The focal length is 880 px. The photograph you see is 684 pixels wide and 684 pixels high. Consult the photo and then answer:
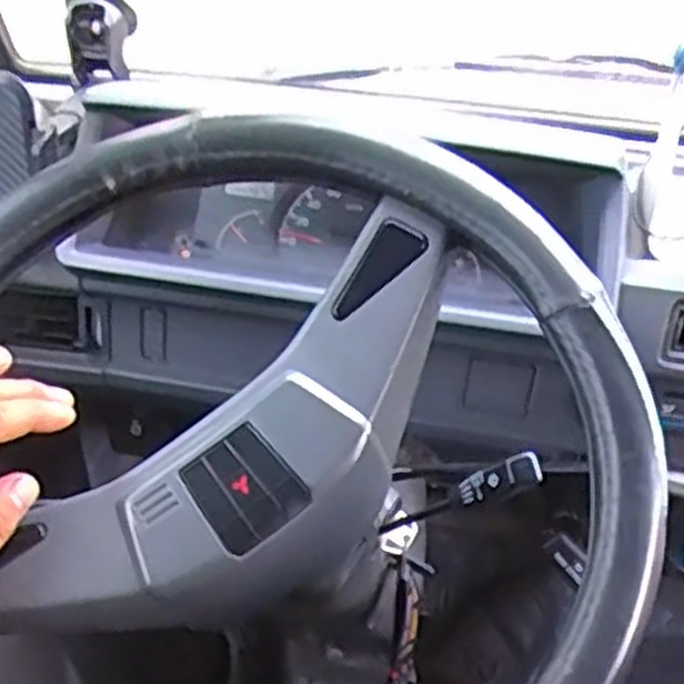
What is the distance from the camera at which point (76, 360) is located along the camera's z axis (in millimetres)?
696

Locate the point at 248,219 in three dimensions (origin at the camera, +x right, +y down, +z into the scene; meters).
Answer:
(-0.069, -0.089, 0.668)

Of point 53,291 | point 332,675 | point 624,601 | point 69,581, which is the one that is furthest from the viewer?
point 332,675

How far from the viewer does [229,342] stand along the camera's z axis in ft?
2.24

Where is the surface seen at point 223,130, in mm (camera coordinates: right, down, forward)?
(-60, -106, 469)

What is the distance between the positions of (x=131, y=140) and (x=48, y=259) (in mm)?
205

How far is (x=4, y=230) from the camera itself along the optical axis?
1.505 ft

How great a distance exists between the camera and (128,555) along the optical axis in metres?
0.43

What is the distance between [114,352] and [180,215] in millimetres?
120

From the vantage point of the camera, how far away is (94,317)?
0.69 meters

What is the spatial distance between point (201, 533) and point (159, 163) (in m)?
0.19

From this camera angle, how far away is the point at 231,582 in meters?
0.43

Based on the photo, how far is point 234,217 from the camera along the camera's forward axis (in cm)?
66.8

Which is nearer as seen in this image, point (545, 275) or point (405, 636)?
point (545, 275)

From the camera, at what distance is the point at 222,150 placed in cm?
46.5

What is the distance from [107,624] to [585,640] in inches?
9.08

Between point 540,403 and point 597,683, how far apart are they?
0.32 m

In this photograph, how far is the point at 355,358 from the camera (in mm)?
455

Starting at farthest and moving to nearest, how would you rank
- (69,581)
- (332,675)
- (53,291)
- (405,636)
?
(332,675), (53,291), (405,636), (69,581)

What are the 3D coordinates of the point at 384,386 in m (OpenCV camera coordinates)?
(0.022, 0.023, 0.451)

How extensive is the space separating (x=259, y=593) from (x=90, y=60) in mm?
452

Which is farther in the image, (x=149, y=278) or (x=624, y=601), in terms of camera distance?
(x=149, y=278)

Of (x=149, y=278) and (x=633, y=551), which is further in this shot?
(x=149, y=278)
